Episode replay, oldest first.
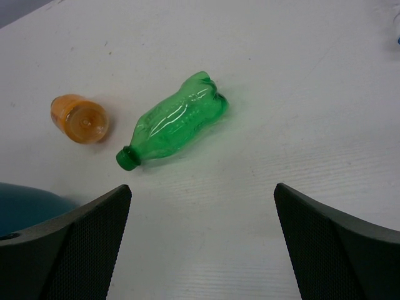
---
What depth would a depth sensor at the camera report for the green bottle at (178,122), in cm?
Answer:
approx. 29.4 cm
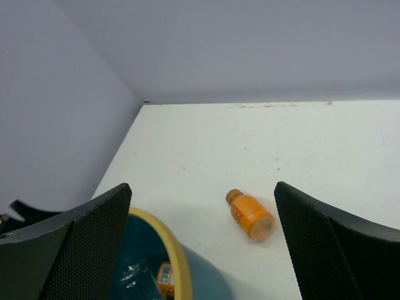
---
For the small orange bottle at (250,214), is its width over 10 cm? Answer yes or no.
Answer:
no
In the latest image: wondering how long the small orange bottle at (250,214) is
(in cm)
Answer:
approx. 12.5 cm
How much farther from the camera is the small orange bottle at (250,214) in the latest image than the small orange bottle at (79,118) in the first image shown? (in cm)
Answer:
13.3 cm
